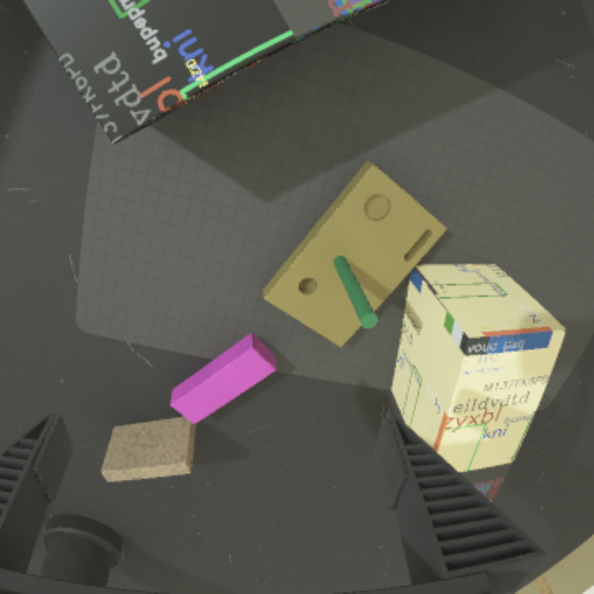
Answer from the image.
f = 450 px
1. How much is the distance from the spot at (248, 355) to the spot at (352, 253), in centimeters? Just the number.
9
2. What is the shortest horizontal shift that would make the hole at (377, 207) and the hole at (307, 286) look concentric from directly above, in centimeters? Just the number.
6
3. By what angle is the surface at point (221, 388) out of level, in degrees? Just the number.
0
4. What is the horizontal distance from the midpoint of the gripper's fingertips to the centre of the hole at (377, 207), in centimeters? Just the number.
9
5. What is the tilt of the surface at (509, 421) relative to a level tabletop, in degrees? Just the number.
0
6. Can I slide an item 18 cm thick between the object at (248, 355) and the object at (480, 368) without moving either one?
no
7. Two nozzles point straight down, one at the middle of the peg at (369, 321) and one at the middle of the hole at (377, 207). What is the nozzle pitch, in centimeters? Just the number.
4
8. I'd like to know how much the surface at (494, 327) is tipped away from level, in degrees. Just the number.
89
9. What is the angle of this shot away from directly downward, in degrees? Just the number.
28
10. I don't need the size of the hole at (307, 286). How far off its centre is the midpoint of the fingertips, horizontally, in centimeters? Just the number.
5
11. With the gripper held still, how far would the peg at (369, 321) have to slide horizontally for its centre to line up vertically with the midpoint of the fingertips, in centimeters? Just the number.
7
